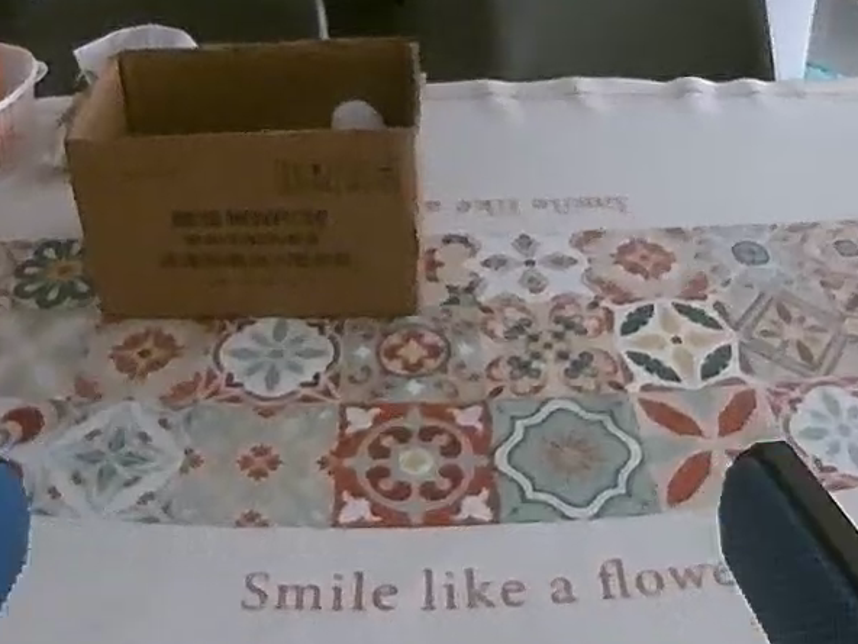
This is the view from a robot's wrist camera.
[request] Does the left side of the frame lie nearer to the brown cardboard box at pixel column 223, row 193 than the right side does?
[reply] Yes.
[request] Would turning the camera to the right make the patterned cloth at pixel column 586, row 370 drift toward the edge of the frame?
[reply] No.
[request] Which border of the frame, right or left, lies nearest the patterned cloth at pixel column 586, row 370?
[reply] Right.
